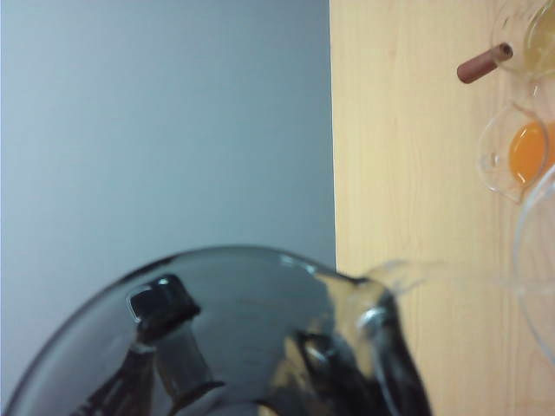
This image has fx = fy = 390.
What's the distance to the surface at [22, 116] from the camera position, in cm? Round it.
55 centimetres.

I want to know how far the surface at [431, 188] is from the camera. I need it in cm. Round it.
45 centimetres.

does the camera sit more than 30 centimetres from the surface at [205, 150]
Yes.

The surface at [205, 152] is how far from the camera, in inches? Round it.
25 inches.

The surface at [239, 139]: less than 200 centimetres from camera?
Yes.

